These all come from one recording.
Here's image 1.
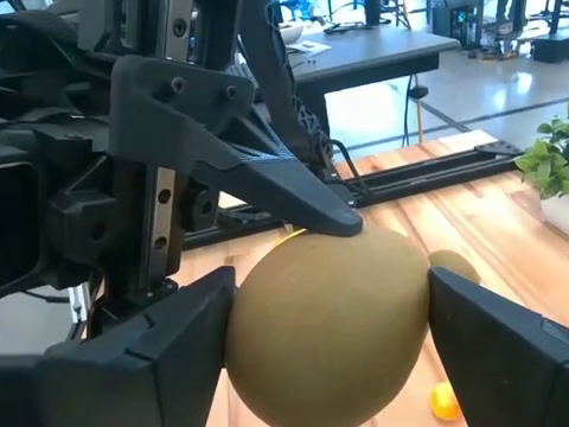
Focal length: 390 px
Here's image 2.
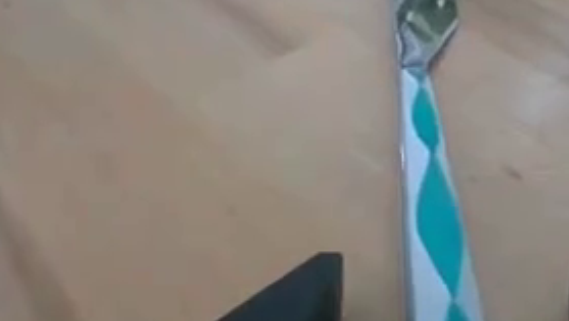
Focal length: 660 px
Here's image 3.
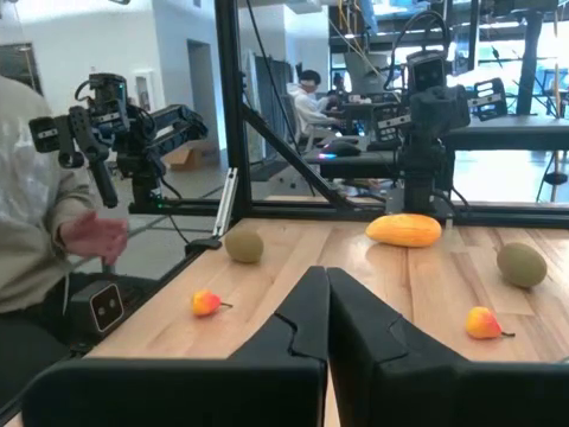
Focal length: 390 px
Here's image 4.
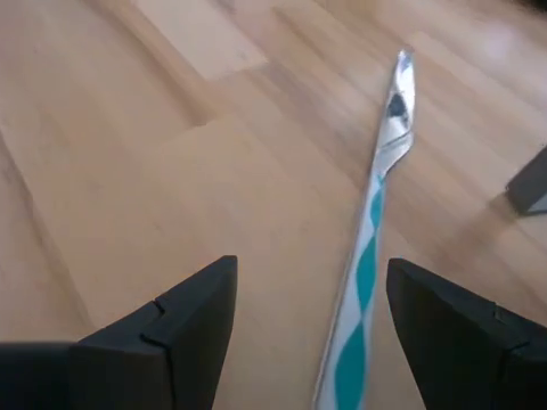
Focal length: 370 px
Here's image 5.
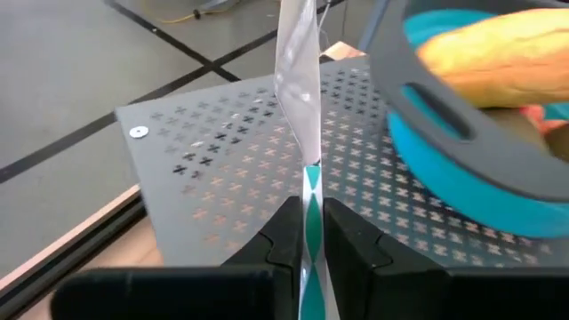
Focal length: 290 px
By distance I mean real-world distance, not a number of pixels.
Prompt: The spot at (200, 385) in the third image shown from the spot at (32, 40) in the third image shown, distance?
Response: Around 5.62 metres.

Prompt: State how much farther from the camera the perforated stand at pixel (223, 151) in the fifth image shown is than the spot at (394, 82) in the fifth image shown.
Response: Looks like 0.06 metres.

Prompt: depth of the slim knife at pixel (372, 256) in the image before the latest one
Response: Close to 0.14 metres.

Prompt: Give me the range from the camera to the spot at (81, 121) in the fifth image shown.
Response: I'd estimate 1.37 metres.

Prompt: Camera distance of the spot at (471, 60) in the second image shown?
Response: Roughly 0.15 metres.

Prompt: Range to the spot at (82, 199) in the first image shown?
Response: Maybe 0.14 metres.

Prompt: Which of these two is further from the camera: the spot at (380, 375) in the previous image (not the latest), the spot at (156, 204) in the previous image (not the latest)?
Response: I'd go with the spot at (156, 204) in the previous image (not the latest).

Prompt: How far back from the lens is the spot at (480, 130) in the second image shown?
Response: Roughly 0.13 metres from the viewpoint.

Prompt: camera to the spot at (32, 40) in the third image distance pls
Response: It's 4.44 metres away.

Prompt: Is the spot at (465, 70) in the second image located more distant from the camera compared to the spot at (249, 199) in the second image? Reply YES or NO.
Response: YES

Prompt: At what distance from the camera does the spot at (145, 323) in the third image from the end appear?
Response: It's 0.45 metres away.

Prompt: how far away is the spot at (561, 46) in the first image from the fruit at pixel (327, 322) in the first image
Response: The distance is about 4.56 metres.

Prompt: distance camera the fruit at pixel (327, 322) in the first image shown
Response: About 0.09 metres from the camera.

